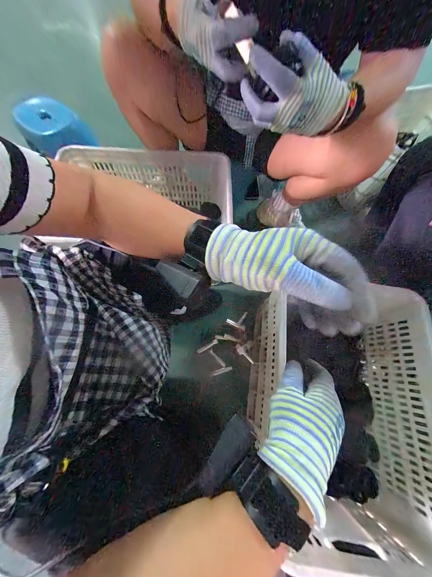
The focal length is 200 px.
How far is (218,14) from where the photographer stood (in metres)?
0.288

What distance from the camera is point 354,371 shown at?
24.60 inches

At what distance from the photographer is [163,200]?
23.2cm

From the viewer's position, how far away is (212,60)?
0.316m

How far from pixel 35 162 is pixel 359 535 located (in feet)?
2.654

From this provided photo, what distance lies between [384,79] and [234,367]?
791 millimetres

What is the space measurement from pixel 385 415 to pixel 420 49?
0.806 metres

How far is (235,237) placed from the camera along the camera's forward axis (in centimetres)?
18.7

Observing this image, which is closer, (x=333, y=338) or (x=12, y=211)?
(x=12, y=211)

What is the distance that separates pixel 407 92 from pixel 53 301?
1421 millimetres

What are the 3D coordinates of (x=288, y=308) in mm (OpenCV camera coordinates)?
(279, 76, 751)

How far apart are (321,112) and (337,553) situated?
0.744 m

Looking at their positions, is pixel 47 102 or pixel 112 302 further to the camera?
pixel 47 102

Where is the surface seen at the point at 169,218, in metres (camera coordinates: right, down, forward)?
(-0.053, -0.080, 0.225)

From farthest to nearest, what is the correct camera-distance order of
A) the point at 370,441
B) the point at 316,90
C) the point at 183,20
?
the point at 370,441 → the point at 183,20 → the point at 316,90

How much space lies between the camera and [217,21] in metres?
0.300

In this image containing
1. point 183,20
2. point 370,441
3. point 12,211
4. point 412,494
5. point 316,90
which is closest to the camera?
point 12,211

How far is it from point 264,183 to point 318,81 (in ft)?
1.737

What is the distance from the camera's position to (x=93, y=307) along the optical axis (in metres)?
0.309

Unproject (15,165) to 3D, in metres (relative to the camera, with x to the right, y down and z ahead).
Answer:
(-0.186, -0.114, 0.181)

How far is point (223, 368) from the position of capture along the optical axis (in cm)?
66.2

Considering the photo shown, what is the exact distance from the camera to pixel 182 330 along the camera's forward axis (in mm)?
684

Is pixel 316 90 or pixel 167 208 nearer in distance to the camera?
pixel 167 208
